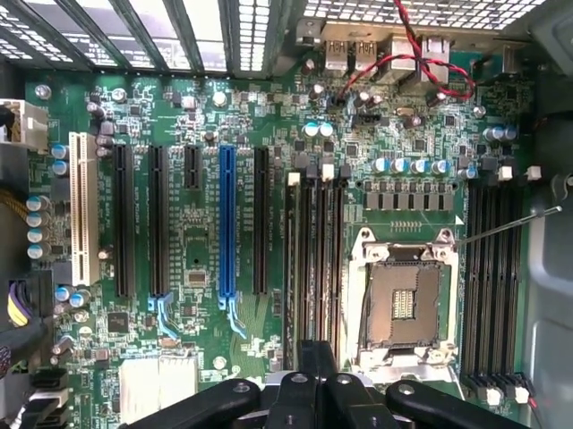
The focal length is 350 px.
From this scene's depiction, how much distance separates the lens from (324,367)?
12.4cm

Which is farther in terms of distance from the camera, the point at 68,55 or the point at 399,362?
the point at 399,362

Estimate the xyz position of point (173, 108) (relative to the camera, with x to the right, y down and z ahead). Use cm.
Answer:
(-6.7, -6.6, 21.0)

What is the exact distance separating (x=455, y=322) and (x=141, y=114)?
244 mm

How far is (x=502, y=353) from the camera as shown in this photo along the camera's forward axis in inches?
9.54

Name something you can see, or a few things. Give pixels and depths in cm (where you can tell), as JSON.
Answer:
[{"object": "black memory slot bank", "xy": [315, 259], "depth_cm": 22.4}, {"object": "red cable", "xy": [432, 78]}, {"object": "open CPU socket", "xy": [404, 304], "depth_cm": 23.4}]

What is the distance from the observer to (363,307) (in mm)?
229

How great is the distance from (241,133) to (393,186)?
103 millimetres

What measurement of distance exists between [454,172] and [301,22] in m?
0.14

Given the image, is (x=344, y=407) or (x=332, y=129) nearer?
(x=344, y=407)

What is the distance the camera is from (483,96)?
0.23 metres

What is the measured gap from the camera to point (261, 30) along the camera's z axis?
6.00 inches

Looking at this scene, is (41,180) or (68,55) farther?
(41,180)

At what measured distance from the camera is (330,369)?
123mm

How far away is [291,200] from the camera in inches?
8.59

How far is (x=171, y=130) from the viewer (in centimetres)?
21.1

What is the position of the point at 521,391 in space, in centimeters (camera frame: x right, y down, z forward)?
(15.6, 11.5, 23.1)

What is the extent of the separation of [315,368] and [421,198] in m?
0.14
